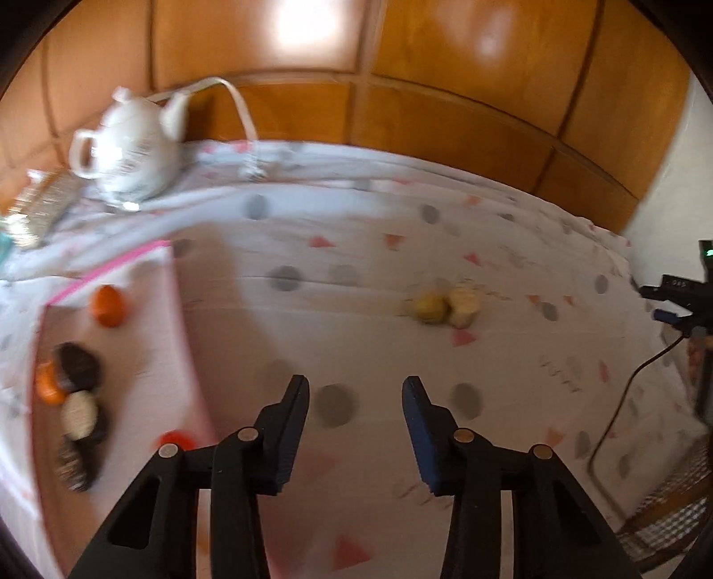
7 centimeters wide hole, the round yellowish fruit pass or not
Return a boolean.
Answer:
True
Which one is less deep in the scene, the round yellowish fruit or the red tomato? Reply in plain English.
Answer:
Depth-wise, of the round yellowish fruit and the red tomato, the nearer is the red tomato.
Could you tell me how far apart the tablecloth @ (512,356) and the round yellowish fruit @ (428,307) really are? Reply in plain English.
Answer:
The round yellowish fruit lies at a distance from the tablecloth of about 10.2 centimeters.
